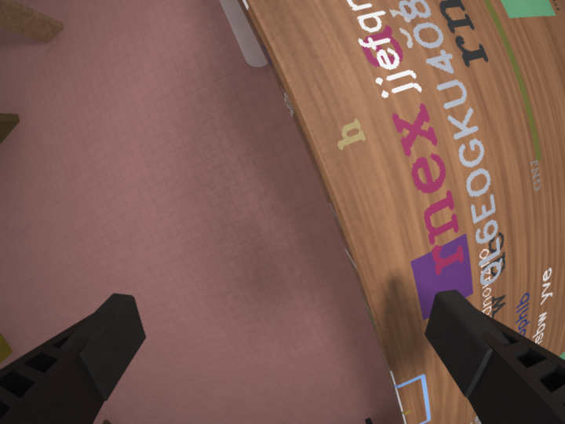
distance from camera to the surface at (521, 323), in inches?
5.2

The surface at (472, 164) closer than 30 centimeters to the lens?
yes

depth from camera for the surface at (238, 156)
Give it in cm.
86.4

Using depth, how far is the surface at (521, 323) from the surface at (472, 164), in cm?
12.9

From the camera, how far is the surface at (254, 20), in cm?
9.8

